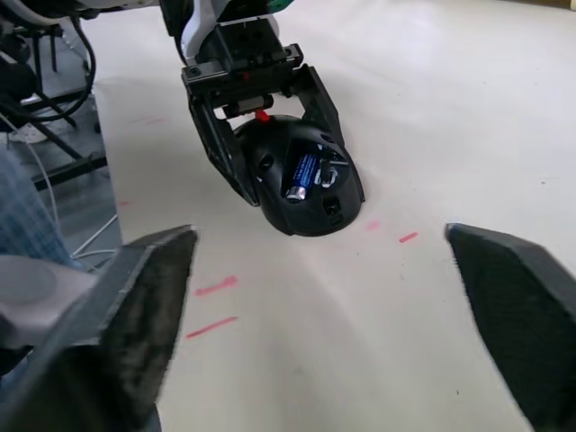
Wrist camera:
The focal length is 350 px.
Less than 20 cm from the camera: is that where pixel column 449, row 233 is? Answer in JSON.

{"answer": true}

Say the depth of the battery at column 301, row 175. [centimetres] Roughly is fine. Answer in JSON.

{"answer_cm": 19}

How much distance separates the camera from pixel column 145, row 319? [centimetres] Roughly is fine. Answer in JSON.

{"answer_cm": 7}

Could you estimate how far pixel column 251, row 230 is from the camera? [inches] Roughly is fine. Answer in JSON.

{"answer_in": 8}

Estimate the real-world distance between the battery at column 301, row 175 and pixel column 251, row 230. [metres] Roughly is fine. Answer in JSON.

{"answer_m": 0.04}

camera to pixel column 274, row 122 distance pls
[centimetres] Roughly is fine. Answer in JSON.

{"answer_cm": 22}

